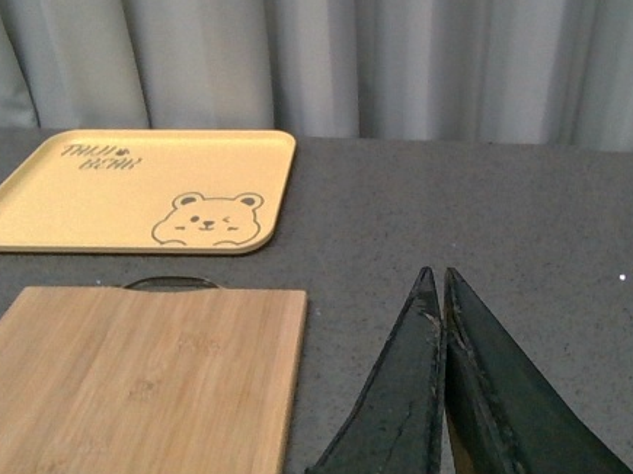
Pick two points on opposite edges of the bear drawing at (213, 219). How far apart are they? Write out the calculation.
Real size: about 9.4 cm
Edge pixels: (165, 218), (257, 221)
Size in the image = sqrt((257 - 165)^2 + (221 - 218)^2) = 92 px
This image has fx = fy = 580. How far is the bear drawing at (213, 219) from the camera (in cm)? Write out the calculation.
Depth = focal length * real size / size in the image = 580 * 9.4 / 92 = 59.3 cm
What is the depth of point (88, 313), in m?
0.460
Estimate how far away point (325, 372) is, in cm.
42.5
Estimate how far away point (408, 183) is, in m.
0.653
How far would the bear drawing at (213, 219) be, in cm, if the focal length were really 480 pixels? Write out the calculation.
Depth = focal length * real size / size in the image = 480 * 9.4 / 92 = 49.0 cm
